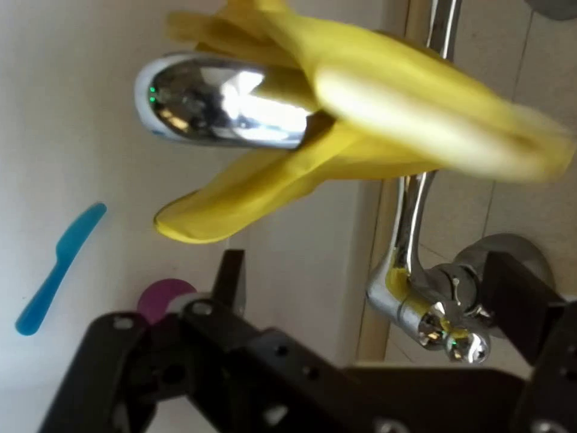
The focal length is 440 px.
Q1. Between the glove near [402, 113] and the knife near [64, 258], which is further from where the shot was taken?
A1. The knife.

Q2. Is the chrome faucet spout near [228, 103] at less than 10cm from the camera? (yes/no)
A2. No.

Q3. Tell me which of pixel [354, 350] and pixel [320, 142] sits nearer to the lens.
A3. Pixel [320, 142].

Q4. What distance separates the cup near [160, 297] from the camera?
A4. 50.7cm.

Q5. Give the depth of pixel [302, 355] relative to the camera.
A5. 9.0cm.

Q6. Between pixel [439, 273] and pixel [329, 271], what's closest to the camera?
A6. Pixel [439, 273].

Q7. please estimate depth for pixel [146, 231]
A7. 51.3cm.

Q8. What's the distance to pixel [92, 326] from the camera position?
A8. 10.7cm.

